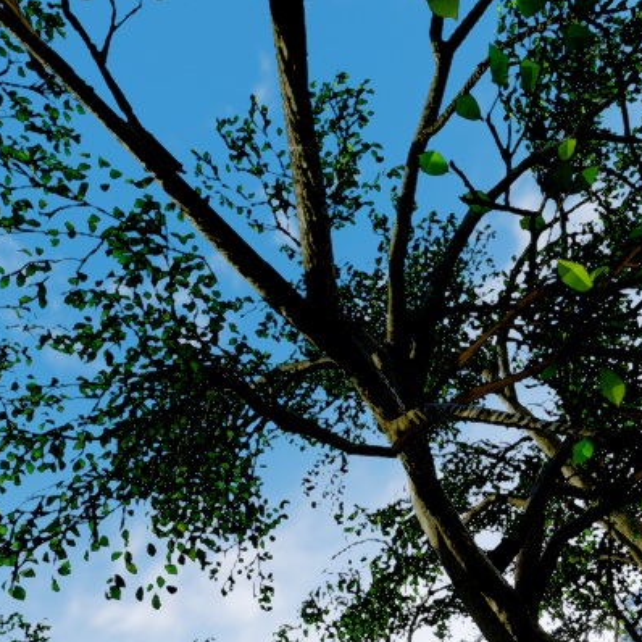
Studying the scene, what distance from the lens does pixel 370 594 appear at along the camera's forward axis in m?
7.70

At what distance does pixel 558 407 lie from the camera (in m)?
30.5

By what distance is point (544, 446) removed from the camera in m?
21.9

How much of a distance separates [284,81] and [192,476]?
4.73m

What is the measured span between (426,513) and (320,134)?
5.38 metres

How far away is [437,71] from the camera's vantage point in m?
5.75

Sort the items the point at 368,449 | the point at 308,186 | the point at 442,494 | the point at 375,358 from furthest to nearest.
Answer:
1. the point at 375,358
2. the point at 368,449
3. the point at 442,494
4. the point at 308,186

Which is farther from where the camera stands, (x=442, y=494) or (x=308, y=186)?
(x=442, y=494)

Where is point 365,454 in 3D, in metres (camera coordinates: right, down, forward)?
(0.52, 1.55, 5.74)

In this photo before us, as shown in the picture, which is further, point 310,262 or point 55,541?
point 55,541

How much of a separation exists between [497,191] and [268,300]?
611 cm

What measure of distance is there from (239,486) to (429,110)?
445cm

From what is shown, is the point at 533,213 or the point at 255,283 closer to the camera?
the point at 533,213

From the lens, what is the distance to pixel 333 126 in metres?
7.18

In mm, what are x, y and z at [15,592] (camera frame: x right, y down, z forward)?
(-2296, 2068, 3802)

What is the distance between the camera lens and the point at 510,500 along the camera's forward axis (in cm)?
588

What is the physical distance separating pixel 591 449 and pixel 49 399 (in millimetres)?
6124

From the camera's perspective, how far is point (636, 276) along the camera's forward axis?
4.99ft

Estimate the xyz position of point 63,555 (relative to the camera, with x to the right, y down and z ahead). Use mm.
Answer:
(-2026, 1877, 4004)

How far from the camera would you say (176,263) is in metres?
4.49

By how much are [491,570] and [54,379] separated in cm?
402

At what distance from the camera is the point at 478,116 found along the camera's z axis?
5.33 feet

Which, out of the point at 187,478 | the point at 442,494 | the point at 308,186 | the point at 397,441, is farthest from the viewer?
the point at 187,478
